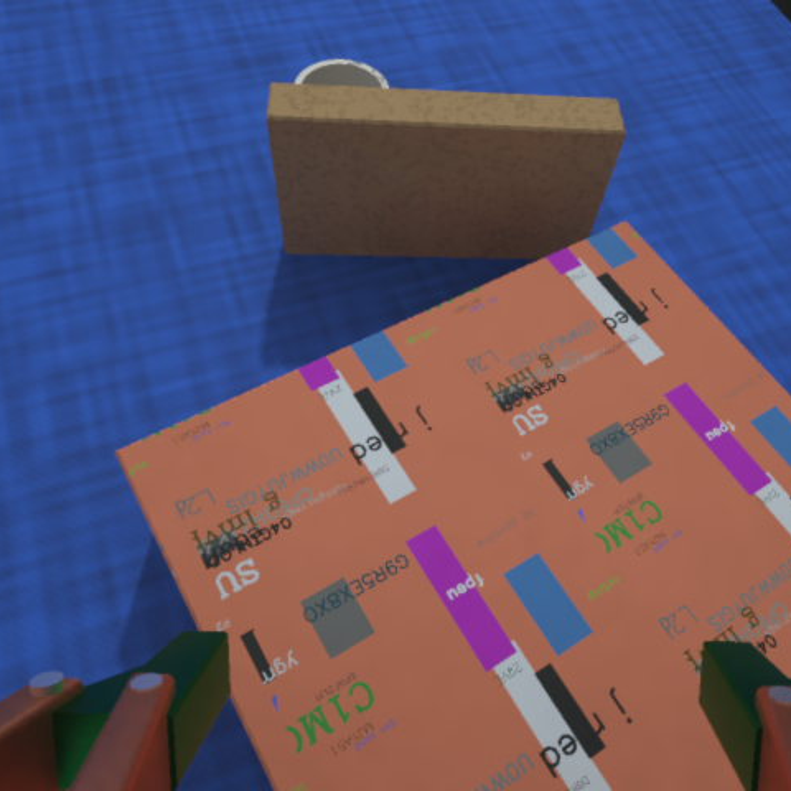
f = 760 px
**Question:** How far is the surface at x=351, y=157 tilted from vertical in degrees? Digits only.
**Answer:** 0

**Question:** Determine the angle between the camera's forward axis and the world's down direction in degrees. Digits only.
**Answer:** 31

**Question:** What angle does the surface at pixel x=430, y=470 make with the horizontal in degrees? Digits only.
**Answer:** 0

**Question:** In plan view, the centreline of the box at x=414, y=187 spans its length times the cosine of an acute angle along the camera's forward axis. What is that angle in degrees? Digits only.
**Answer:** 86

